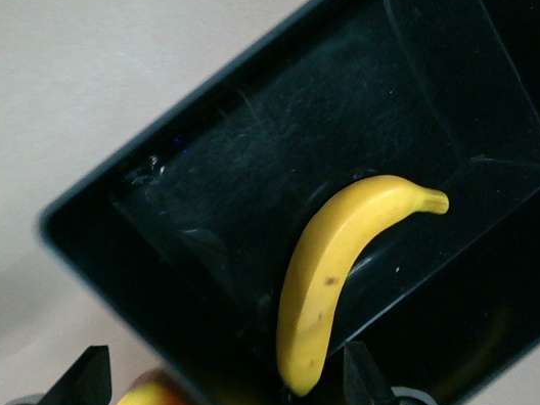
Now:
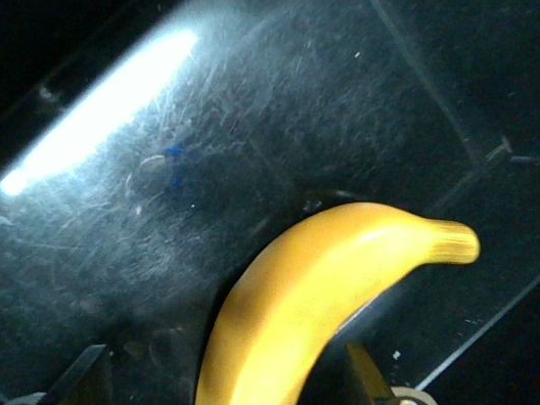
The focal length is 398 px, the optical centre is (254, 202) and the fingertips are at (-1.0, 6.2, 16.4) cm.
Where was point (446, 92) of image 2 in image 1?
[439, 116]
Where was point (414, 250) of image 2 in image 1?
[413, 201]
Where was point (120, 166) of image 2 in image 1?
[257, 145]
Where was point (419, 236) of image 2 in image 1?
[416, 194]
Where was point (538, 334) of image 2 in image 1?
[479, 262]
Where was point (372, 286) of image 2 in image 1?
[391, 218]
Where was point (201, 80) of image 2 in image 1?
[306, 100]
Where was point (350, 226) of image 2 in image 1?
[381, 185]
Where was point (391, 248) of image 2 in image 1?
[402, 198]
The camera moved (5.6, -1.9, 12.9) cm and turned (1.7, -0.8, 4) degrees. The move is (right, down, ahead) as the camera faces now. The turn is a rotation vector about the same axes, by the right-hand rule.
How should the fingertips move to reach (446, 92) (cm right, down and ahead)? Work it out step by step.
Same point in image 1: (439, 116)
Lens distortion: small, but the point shifts too little to triangulate reliably
Depth ≈ 17.4 cm
Right of the camera = (x - centre x) * depth / focal length = (446 - 254) * 17.4 / 398 = 8.4 cm
Down from the camera = (y - centre y) * depth / focal length = (92 - 202) * 17.4 / 398 = -4.8 cm
From the fingertips = (right, down, depth) - fingertips = (8.4, -4.8, 17.4) - (-1.0, 6.2, 16.4) = (9.4, -11.0, 1.0) cm
Between the fingers? no
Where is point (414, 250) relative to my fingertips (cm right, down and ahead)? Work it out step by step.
Same point in image 1: (413, 201)
Lens distortion: small
Without the rotation = (413, 201) rotated by (-1.7, 0.8, -4) degrees = (419, 201)
Disparity in y = 201 - 250 = -49 px
Pixels from centre = 201 - 202 = -1 px
Depth = (focal length * move down - pixels from centre * move ahead) / disparity = (398 * (-1.9) - (-1) * 12.9) / (-49) = (-756.2 - (-12.9)) / (-49) = -743.3 / (-49) = 15.2 cm
Right of the camera = (x - centre x) * depth / focal length = (414 - 254) * 15.2 / 398 = 6.1 cm
Down from the camera = (y - centre y) * depth / focal length = (250 - 202) * 15.2 / 398 = 1.8 cm
From the fingertips = (right, down, depth) - fingertips = (6.1, 1.8, 15.2) - (-1.0, 6.2, 16.4) = (7.1, -4.4, -1.2) cm
Between the fingers? no
